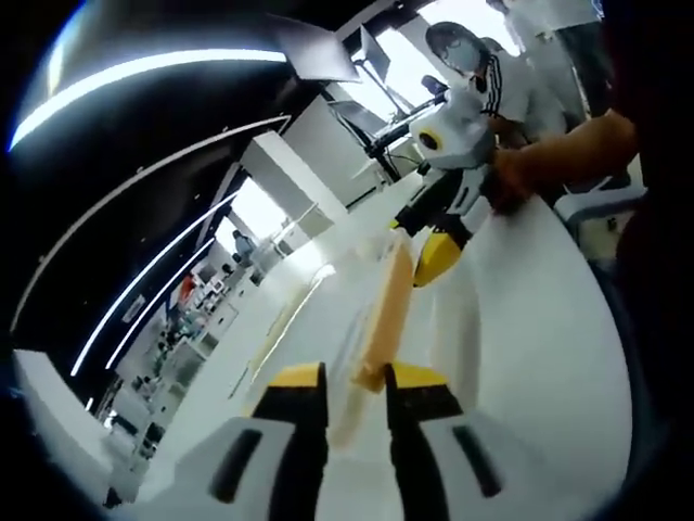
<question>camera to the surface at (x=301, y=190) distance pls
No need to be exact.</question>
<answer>The surface at (x=301, y=190) has a depth from the camera of 4.14 m.</answer>
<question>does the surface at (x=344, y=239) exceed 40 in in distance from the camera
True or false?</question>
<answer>False</answer>
